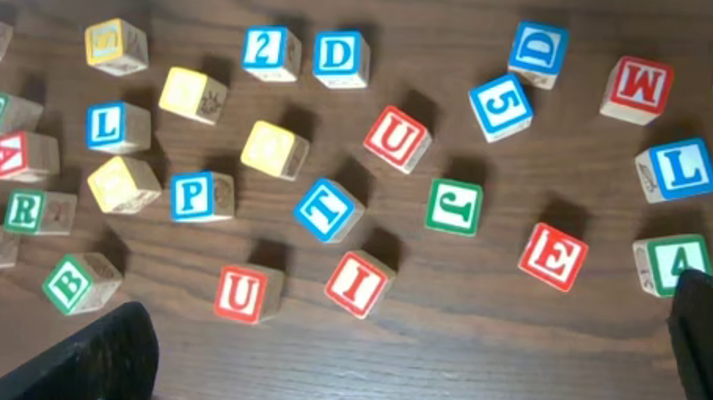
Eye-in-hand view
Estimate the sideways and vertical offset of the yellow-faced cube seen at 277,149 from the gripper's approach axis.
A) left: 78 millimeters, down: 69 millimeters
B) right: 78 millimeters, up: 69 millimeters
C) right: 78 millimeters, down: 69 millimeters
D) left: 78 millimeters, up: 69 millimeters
A) left: 78 millimeters, down: 69 millimeters
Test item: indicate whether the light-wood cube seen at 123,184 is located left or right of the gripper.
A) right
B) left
B) left
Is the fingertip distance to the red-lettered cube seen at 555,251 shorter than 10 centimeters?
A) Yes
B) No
B) No
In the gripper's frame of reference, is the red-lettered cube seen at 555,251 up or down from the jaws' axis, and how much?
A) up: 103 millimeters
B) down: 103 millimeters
B) down: 103 millimeters
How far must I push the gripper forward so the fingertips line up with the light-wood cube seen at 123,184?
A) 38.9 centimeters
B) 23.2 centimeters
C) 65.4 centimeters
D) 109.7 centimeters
B) 23.2 centimeters
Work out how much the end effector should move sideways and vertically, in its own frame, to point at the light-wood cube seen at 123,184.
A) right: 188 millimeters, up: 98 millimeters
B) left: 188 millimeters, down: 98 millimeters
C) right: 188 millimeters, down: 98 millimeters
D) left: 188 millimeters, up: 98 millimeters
B) left: 188 millimeters, down: 98 millimeters
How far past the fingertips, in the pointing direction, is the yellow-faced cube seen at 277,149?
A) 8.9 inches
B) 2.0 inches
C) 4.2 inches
A) 8.9 inches
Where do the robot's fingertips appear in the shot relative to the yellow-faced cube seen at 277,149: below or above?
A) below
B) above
A) below
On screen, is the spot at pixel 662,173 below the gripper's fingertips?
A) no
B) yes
A) no
